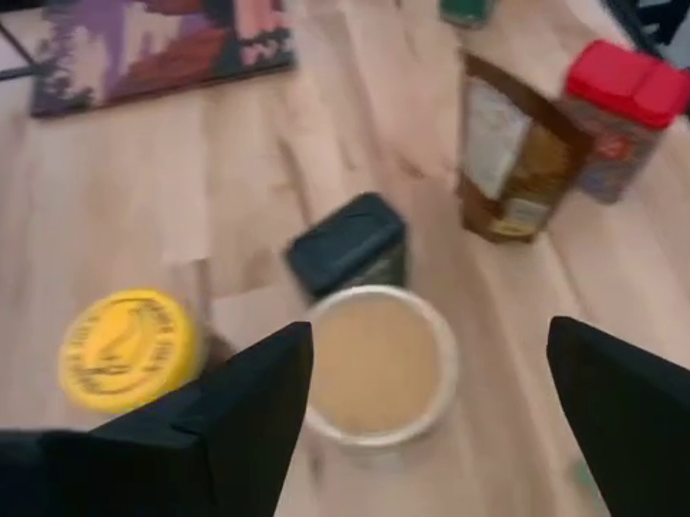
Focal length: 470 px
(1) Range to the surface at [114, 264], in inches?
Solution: 12.8
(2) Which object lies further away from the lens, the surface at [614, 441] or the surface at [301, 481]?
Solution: surface at [301, 481]
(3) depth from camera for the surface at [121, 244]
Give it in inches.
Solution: 13.1
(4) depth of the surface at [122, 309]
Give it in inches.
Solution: 7.3
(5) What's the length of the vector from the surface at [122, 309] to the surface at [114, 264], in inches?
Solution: 6.2
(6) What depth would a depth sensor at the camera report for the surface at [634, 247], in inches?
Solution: 11.3
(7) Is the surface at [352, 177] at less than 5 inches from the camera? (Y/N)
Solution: N
